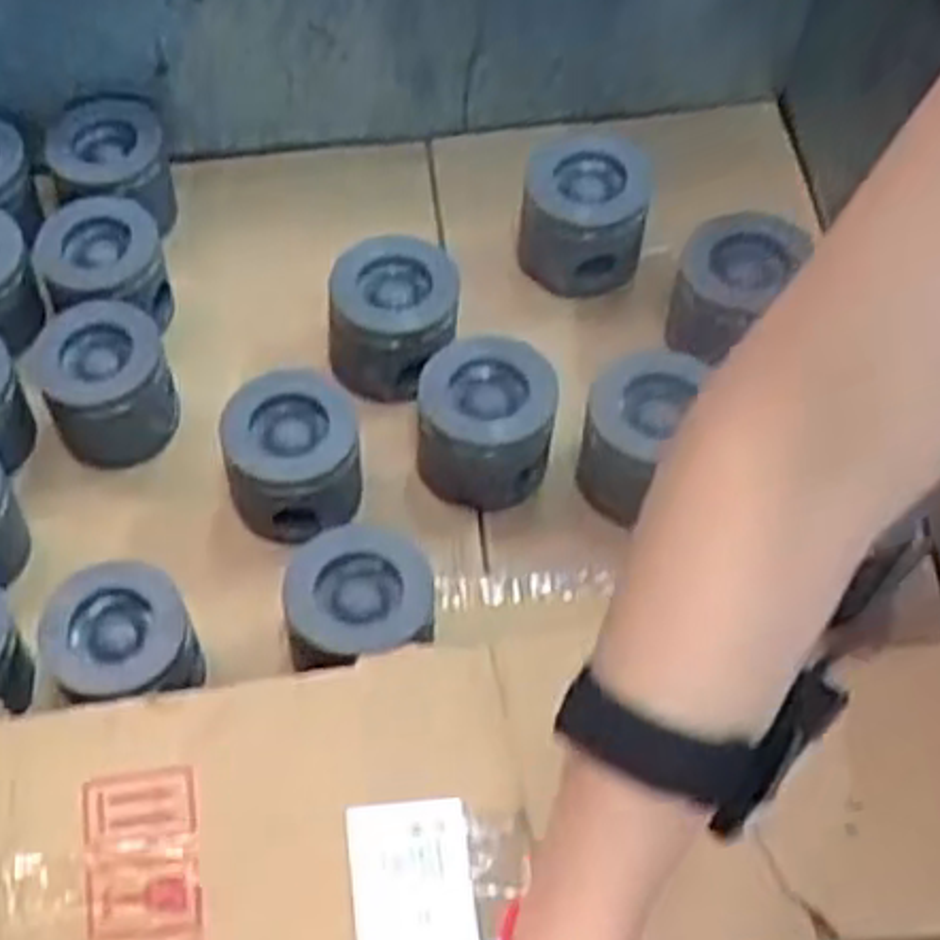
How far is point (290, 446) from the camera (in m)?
0.823
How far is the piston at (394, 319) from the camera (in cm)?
92.7
